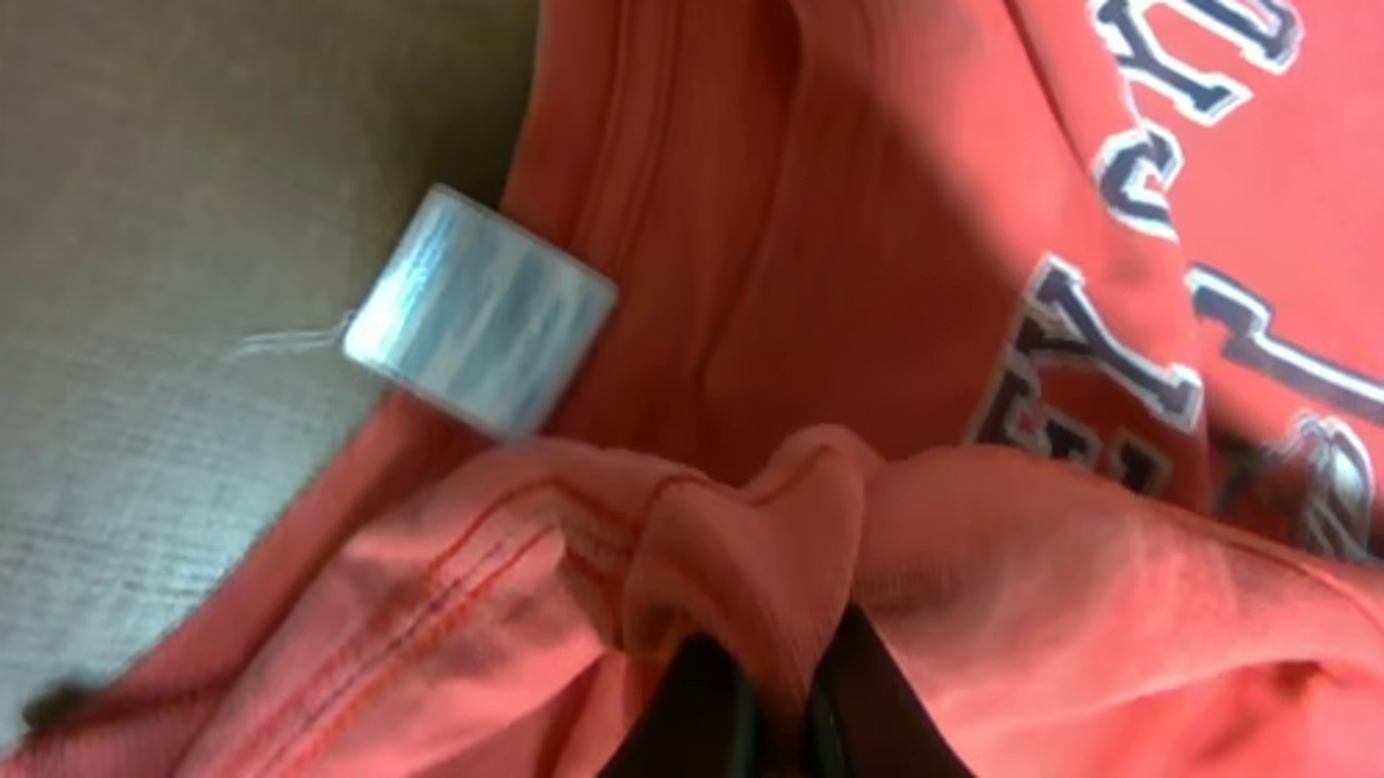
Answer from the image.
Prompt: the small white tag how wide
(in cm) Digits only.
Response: 3.7

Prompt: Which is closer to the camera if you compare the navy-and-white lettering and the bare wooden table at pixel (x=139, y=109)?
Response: bare wooden table

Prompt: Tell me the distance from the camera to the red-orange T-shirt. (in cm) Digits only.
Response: 17.7

